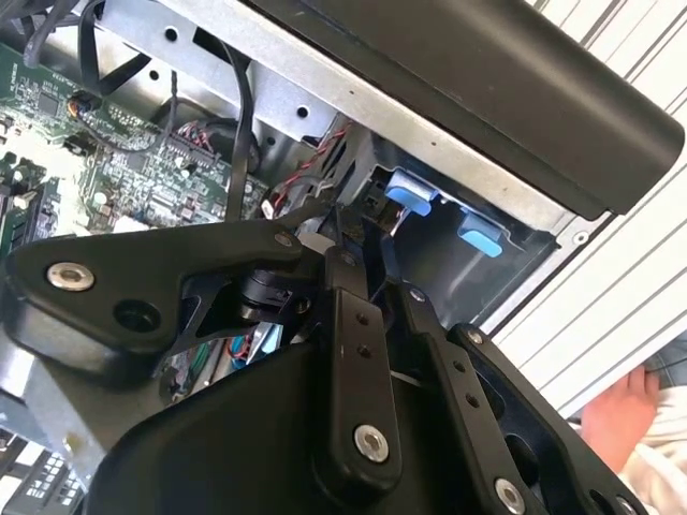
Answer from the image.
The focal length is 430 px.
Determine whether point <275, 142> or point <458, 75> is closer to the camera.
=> point <458, 75>
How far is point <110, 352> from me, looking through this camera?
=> 0.062 m
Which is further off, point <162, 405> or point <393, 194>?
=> point <393, 194>
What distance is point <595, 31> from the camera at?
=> 0.261 m
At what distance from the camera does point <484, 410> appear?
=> 0.083 m
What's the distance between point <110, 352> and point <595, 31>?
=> 0.316 m
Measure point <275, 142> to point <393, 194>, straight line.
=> 0.165 m
